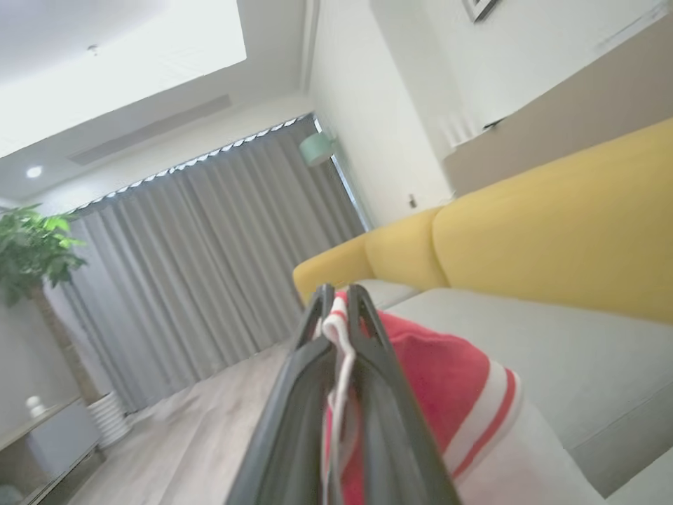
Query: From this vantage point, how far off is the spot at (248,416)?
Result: 195.8 centimeters
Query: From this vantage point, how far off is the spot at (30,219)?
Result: 255.9 centimeters
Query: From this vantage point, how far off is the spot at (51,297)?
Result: 298.6 centimeters
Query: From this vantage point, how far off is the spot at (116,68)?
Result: 229.7 centimeters
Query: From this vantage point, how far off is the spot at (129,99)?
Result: 264.2 centimeters
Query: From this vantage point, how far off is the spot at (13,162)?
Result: 263.9 centimeters
